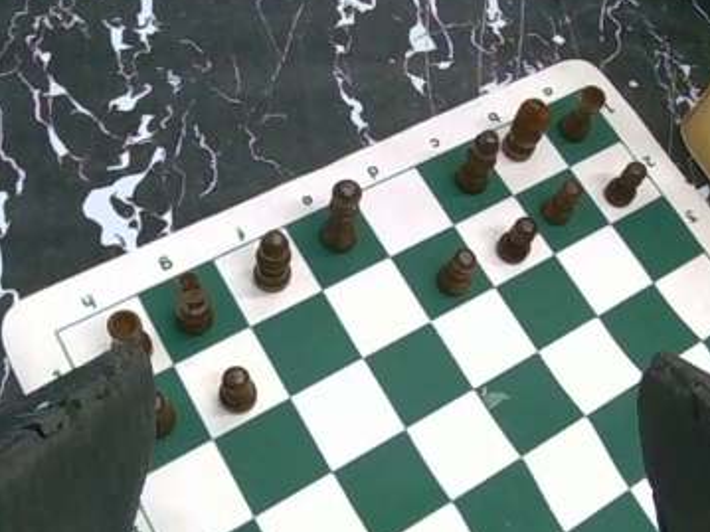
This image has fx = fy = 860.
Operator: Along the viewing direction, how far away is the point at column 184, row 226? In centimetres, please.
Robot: 40.3 centimetres
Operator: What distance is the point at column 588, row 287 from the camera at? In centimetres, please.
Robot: 41.2 centimetres
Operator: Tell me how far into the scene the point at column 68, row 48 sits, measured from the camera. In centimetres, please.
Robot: 43.7 centimetres
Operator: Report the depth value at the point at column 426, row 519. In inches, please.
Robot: 14.1 inches
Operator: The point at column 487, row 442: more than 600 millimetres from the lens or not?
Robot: No
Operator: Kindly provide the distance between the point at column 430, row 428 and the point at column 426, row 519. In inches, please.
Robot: 1.5 inches
